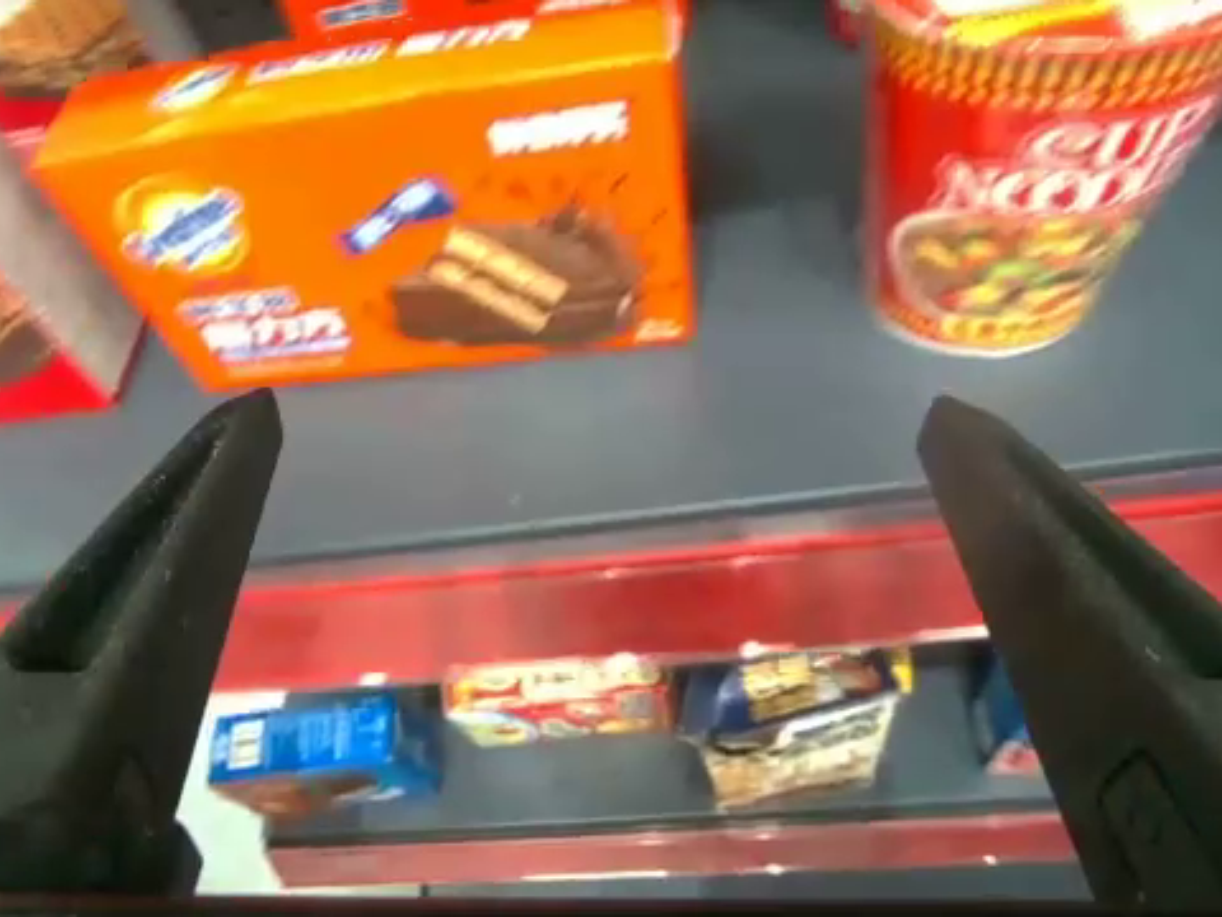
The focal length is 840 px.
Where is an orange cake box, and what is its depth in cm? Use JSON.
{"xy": [385, 205], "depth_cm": 21.7}
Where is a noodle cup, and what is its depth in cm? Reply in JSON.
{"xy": [1047, 100], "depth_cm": 16.2}
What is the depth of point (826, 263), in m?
0.266
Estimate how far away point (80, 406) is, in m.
0.292
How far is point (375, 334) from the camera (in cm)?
25.9
